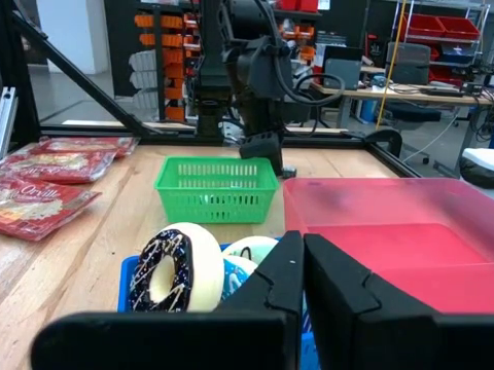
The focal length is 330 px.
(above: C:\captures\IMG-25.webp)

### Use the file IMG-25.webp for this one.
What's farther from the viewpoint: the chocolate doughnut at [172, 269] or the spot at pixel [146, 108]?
spot at pixel [146, 108]

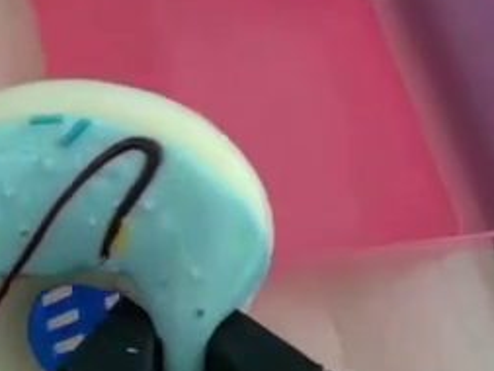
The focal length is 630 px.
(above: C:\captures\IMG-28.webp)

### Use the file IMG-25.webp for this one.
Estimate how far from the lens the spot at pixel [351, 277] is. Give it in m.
0.07

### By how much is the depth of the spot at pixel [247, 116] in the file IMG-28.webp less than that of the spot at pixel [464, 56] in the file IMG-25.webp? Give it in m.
2.79

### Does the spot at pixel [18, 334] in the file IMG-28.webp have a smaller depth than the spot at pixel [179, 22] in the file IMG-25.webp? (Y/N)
Y.

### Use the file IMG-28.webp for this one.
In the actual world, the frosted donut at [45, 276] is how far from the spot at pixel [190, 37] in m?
0.20

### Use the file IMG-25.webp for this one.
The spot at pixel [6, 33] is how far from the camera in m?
0.64

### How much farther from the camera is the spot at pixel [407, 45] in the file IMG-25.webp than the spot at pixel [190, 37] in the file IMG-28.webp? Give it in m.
2.30

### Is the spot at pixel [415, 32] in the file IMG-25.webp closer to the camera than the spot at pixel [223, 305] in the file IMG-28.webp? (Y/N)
N.

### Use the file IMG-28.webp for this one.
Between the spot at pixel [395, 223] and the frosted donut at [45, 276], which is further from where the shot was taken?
spot at pixel [395, 223]

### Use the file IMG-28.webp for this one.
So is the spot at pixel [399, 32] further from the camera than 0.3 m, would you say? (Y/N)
Y.

